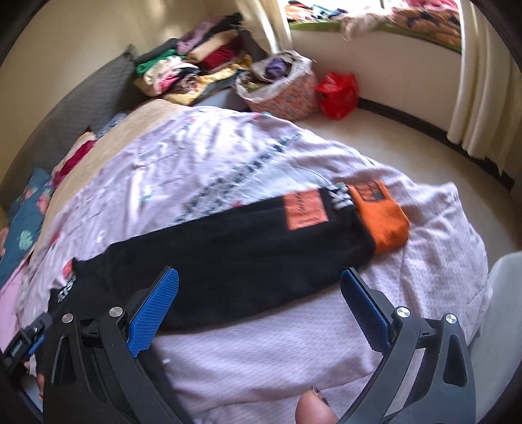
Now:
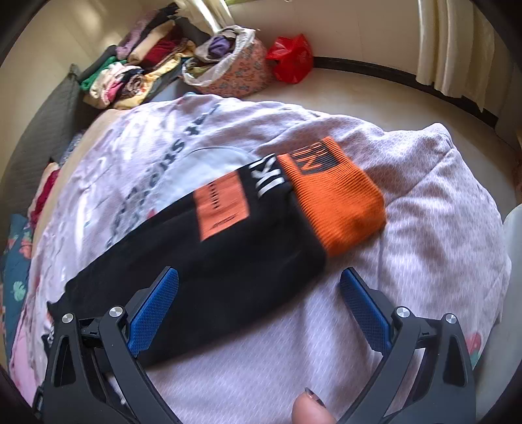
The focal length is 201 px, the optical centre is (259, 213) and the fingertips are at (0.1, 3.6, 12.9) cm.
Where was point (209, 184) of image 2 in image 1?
[297, 193]
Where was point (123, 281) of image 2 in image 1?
[201, 251]
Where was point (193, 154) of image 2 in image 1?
[281, 168]
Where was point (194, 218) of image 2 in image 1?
[283, 214]
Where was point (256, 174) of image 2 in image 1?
[332, 194]
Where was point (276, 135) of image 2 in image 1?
[345, 171]
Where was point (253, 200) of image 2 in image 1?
[330, 211]
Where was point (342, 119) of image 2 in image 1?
[389, 170]
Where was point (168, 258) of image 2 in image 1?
[258, 238]
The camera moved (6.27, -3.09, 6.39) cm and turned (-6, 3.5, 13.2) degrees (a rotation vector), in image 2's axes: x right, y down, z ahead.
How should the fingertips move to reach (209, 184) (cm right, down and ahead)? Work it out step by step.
In image 1: (297, 193)
Lens distortion: small
Corrected for the turn = (297, 193) rotated by (6, -3.5, -13.2) degrees = (277, 165)
Parallax in x = 277 - 209 = 68 px
Pixels from centre = 277 - 259 = 18 px
Depth = (focal length · move right - pixels from centre · move ahead) / parallax = (201 · 6.27 - 18 · 6.39) / 68 = (1260.27 - 115.02) / 68 = 1145.25 / 68 = 16.8 cm
Right of the camera ≈ -4.3 cm
Down from the camera ≈ -2.6 cm
From the fingertips = (right, down, depth) - fingertips = (-4.3, -2.6, 16.8) - (0.1, 3.6, 12.9) = (-4.4, -6.2, 3.9) cm
If I closed now, would that point be between the fingertips? no
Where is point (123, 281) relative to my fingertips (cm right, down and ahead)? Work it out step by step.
In image 1: (201, 251)
Lens distortion: too large to triangulate
Estimated depth ≈ 15.3 cm
Right of the camera ≈ -13.2 cm
Down from the camera ≈ 6.6 cm
From the fingertips = (right, down, depth) - fingertips = (-13.2, 6.6, 15.3) - (0.1, 3.6, 12.9) = (-13.3, 3.0, 2.4) cm
If I closed now, would that point be between the fingertips? no
